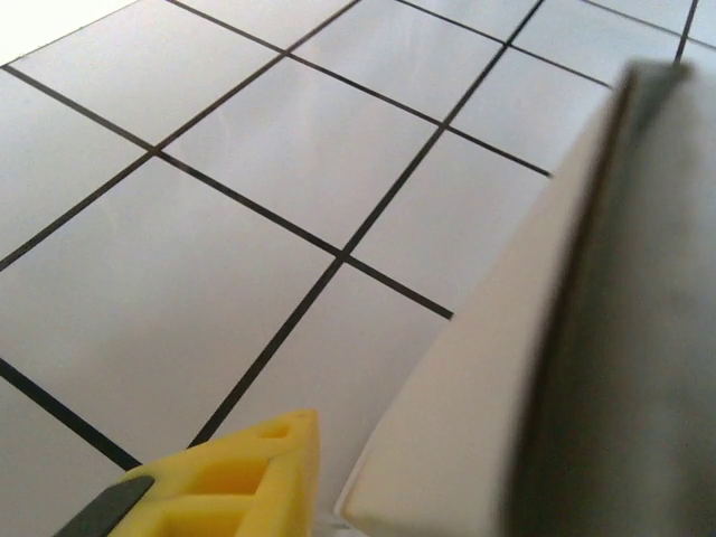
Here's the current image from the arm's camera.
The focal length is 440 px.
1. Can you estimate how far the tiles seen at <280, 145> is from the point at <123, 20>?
0.134 metres.
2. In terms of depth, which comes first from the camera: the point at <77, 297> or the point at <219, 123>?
The point at <77, 297>.
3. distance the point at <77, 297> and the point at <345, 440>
0.107 metres.
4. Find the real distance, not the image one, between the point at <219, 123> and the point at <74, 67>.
0.085 metres.
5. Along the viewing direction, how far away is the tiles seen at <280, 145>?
0.208 metres.
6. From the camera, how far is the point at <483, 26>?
0.290 metres.
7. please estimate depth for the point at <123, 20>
0.249 metres.
